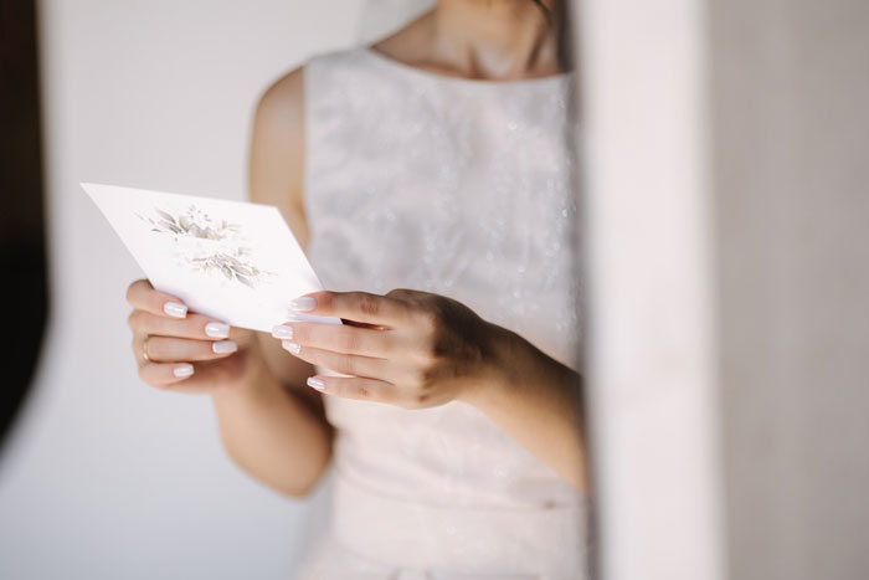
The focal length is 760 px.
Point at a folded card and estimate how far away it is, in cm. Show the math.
Pixel: (214, 253)
Edge pixels: (82, 186), (338, 321)
Apparent span = sqrt((338 - 82)^2 + (321 - 186)^2) = 289 px
True span ≈ 19.0 cm
Depth = focal length * true span / apparent span = 760 * 19.0 / 289 = 50.0 cm
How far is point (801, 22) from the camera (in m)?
0.38
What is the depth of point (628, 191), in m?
0.37
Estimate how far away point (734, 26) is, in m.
0.37
